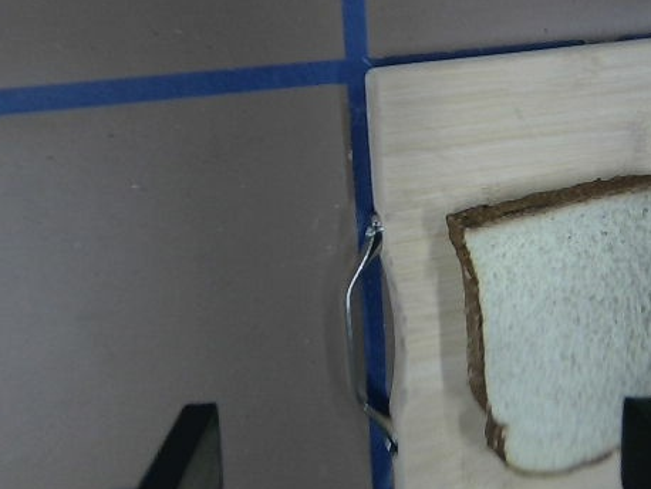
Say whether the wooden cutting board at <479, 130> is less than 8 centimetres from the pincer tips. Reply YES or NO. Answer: NO
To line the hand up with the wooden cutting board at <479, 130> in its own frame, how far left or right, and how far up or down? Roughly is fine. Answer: 4 centimetres to the right, 6 centimetres up
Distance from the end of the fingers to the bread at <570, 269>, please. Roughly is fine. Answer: 16 centimetres
